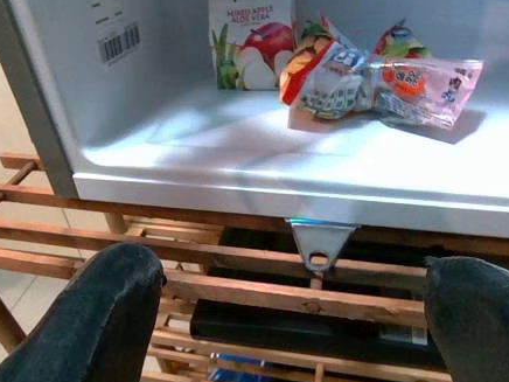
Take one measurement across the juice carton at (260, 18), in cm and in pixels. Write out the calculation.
Actual size ~ 7.0 cm
Endpoints: (209, 22), (293, 17)
Size in pixels = sqrt((293 - 209)**2 + (22 - 17)**2) = 84 px
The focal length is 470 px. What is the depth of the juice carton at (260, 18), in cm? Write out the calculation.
Distance from the camera = focal length * actual size / size in pixels = 470 * 7.0 / 84 = 39.2 cm
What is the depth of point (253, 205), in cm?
33.2
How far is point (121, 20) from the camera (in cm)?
38.3
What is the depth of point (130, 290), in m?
0.080
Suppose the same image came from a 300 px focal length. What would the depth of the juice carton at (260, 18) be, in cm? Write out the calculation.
Distance from the camera = focal length * actual size / size in pixels = 300 * 7.0 / 84 = 25.0 cm
